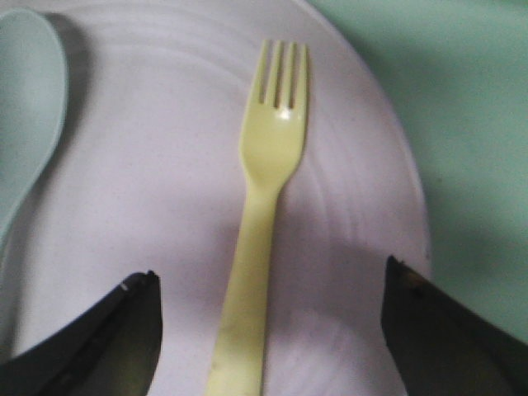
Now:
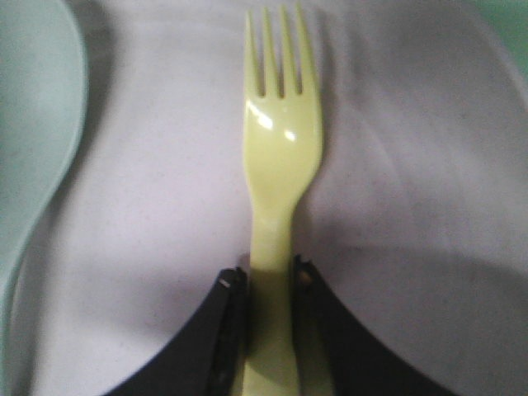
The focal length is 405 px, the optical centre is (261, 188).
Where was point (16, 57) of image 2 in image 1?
[12, 70]
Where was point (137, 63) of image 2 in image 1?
[111, 77]
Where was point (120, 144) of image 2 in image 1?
[97, 140]
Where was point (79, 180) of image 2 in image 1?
[62, 168]
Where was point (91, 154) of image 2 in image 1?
[73, 148]
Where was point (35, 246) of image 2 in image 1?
[23, 222]
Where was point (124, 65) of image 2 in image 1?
[101, 78]
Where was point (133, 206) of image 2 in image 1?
[106, 189]
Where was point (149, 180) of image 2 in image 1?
[120, 168]
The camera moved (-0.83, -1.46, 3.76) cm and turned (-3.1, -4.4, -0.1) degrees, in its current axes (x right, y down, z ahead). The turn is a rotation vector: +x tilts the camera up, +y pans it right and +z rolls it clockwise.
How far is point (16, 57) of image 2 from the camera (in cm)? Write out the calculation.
Match in image 1: (12, 70)
Lens distortion: small
With the camera's turn undone = (12, 70) rotated by (3.1, 4.4, 0.1) degrees = (49, 51)
Shift in x = 49 - 16 = 33 px
Pixels from centre = 49 - 261 = -212 px
Depth = (focal length * move right - pixels from centre * move ahead) / shift = (405 * (-0.83) - (-212) * 3.76) / 33 = (-336.15 - (-797.12)) / 33 = 460.97 / 33 = 14.0 cm
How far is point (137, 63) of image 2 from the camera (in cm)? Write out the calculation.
Match in image 1: (111, 77)
Lens distortion: small
With the camera's turn undone = (111, 77) rotated by (3.1, 4.4, 0.1) degrees = (144, 56)
Shift in x = 144 - 137 = 7 px, too small to triangulate
Depth by eye ≈ 13.1 cm
